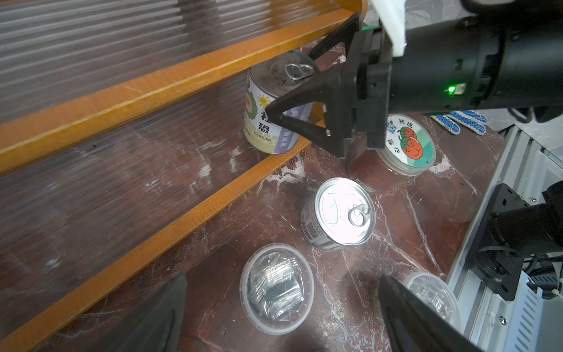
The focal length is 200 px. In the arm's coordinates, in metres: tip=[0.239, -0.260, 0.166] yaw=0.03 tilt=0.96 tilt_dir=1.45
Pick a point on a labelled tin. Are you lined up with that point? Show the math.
Labelled tin: pixel (267, 133)
Spot straight below the gripper: (258, 285)
Error right in the picture ≈ 0.000 m
Error up in the picture ≈ 0.137 m
Picture right, in the arm's axes = (cos(yaw), sin(yaw)) = (cos(0.03), sin(0.03)) = (1.000, 0.030)
Picture up, in the arm's axes = (-sin(yaw), cos(yaw)) = (-0.030, 1.000)
Move = error right * picture right + error up * picture up = 0.000 * (1.000, 0.030) + 0.137 * (-0.030, 1.000) = (-0.004, 0.137) m
New position = tip + move = (0.239, -0.260) + (-0.004, 0.137) = (0.235, -0.123) m
Distance to move = sqrt((-0.004)^2 + 0.137^2) = 0.137 m
Lined up (within 0.02 m)? 0.137 >= 0.02, so no
